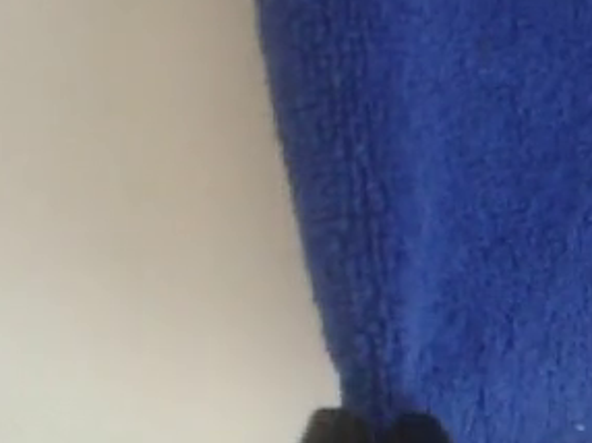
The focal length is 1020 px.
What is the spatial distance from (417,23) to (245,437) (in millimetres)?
68

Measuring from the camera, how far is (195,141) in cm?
15.5

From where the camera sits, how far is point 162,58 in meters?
0.15

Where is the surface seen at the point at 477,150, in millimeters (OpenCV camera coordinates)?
(27, -11, 150)

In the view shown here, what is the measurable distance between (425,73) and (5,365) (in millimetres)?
76

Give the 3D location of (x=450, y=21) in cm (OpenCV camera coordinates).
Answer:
(2.3, -2.9, 14.9)

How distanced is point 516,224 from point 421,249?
1.6 cm

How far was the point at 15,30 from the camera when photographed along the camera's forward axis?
0.15 metres

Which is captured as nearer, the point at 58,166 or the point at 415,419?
the point at 415,419

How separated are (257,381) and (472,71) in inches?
2.28

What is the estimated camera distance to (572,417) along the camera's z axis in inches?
6.04

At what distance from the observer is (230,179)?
0.16 metres

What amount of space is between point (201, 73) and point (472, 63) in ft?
0.13

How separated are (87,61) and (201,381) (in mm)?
51

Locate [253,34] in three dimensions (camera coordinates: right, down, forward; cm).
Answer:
(-0.6, -2.8, 15.5)

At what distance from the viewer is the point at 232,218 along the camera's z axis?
0.16m

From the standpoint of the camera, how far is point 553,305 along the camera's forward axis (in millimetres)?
153

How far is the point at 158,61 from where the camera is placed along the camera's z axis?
15.4cm

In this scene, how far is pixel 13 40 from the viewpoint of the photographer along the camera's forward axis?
153 millimetres

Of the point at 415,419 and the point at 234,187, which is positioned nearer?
the point at 415,419

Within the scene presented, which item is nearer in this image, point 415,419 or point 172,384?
point 415,419
